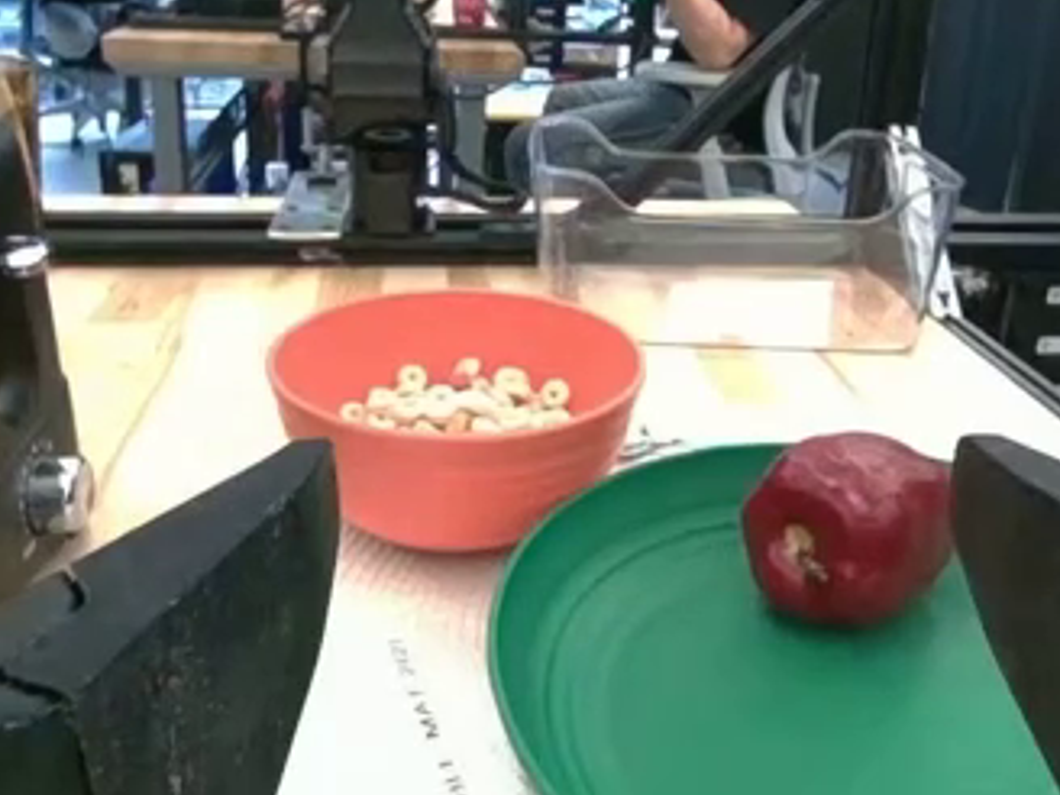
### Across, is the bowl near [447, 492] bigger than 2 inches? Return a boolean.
True

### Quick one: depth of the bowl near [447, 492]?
About 36.7 centimeters

